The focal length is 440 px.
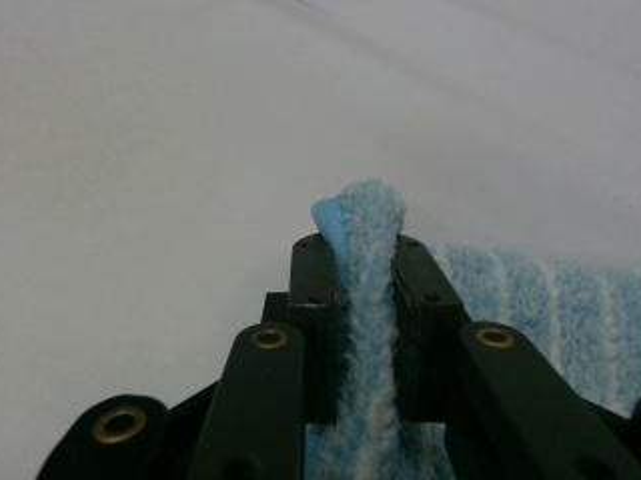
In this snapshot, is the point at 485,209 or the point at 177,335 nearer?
the point at 177,335

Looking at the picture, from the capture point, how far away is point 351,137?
0.595ft

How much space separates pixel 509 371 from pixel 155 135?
168mm

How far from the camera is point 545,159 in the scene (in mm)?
175

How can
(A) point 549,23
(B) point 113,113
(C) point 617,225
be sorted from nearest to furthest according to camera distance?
(C) point 617,225 → (B) point 113,113 → (A) point 549,23

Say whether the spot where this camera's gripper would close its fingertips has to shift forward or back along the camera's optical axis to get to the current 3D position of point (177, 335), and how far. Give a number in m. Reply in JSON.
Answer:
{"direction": "forward", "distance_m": 0.027}

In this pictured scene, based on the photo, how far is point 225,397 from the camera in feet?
0.18

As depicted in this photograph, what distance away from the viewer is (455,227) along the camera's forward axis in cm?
15.9

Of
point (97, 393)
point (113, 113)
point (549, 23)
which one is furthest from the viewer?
point (549, 23)

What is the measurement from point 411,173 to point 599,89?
10.1cm

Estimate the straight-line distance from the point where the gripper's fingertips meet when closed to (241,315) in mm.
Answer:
49

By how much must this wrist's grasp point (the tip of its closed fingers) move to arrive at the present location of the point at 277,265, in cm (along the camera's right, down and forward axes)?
(-2.3, 0.2, 3.9)

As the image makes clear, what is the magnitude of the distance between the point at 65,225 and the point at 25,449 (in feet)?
0.25

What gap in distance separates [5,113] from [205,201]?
0.355 feet

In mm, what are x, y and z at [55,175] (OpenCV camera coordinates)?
(-107, -26, 173)

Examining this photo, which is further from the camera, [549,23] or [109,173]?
[549,23]

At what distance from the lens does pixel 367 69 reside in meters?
0.20

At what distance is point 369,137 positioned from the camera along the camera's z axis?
0.18m

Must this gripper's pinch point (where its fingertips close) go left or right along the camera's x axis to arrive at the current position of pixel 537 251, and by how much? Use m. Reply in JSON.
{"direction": "right", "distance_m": 0.069}

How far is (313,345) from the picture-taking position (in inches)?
2.98

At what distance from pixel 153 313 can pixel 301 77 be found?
0.12 metres

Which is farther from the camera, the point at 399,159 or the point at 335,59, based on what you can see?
the point at 335,59

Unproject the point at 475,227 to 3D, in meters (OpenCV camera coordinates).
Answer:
(0.056, -0.005, 0.159)

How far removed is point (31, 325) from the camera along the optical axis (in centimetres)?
14.2

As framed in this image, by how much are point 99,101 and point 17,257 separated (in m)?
0.08

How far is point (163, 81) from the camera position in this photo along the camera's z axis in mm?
200

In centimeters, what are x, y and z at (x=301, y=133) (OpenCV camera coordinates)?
(-0.8, -4.5, 18.2)
